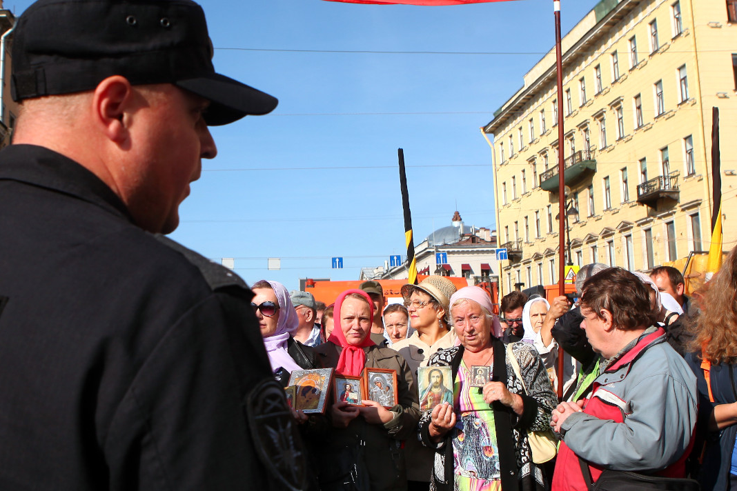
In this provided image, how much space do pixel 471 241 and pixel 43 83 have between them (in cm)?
6343

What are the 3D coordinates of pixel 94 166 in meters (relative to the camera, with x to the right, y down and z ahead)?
(-0.41, -0.12, 1.24)

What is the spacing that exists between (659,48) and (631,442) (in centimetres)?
3902

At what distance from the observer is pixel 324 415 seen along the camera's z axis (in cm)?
458

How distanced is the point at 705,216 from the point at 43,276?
124ft

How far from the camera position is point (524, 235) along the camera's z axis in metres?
55.9

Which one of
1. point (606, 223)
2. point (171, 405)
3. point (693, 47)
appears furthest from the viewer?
point (606, 223)

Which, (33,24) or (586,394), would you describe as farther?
(586,394)

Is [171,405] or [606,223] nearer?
[171,405]

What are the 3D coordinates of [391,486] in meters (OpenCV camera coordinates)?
(0.13, 1.38, 4.90)

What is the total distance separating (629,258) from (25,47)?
43.5m

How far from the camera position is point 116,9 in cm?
125

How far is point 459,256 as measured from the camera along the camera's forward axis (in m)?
60.1

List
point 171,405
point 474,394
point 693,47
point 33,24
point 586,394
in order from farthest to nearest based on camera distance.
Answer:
point 693,47 → point 474,394 → point 586,394 → point 33,24 → point 171,405

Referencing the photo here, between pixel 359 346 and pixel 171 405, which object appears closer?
pixel 171 405

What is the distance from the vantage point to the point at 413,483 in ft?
18.3

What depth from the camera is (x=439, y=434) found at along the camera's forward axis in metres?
4.79

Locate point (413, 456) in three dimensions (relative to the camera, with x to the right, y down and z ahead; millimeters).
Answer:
(274, 1315, 5342)

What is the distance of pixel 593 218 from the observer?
46.8m

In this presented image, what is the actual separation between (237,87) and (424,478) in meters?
4.31

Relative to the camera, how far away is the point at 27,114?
126 cm

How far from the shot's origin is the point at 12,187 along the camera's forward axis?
1148 mm

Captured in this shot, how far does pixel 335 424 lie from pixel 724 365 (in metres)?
1.99
